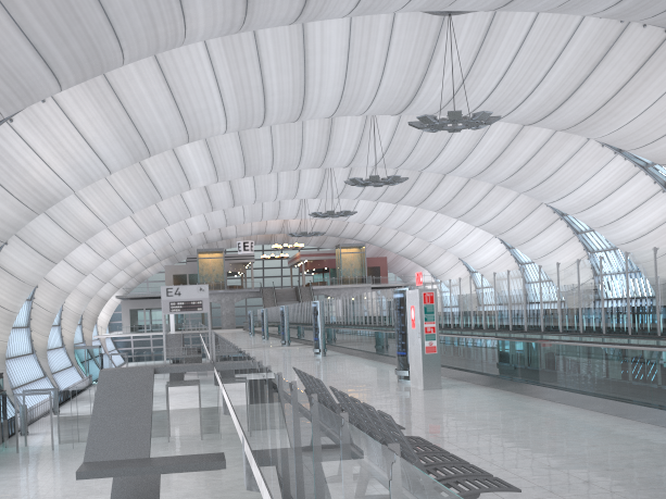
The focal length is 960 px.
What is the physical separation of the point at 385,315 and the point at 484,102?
19072mm

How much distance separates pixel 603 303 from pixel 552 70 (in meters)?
32.5

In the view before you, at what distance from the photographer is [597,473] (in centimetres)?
801

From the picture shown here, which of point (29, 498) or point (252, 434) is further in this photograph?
point (29, 498)

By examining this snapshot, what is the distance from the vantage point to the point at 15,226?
4704 cm

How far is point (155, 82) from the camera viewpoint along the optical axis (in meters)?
42.8

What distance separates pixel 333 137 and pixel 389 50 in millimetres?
19564

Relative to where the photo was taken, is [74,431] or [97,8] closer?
[97,8]

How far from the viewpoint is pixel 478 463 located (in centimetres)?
883

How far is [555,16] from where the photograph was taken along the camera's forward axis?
142ft

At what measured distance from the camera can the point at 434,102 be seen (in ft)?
163

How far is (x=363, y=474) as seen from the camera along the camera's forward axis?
10.8ft

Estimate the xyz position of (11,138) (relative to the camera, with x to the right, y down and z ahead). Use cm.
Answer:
(-1373, -470, 4197)

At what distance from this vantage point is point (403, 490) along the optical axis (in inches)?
104

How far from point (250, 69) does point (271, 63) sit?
3.14 ft

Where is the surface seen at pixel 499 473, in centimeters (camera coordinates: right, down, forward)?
(145, 195, 826)

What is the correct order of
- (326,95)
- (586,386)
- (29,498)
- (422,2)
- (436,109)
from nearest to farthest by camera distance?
1. (586,386)
2. (422,2)
3. (29,498)
4. (326,95)
5. (436,109)

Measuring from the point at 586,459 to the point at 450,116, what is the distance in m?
32.2

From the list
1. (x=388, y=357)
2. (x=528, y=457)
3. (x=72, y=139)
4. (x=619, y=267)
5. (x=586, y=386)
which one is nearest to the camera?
(x=528, y=457)

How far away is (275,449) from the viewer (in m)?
7.10

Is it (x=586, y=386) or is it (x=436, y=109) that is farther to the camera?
(x=436, y=109)

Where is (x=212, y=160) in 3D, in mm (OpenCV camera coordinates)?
(-7832, -5764, 63447)

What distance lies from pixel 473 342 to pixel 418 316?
1700 millimetres
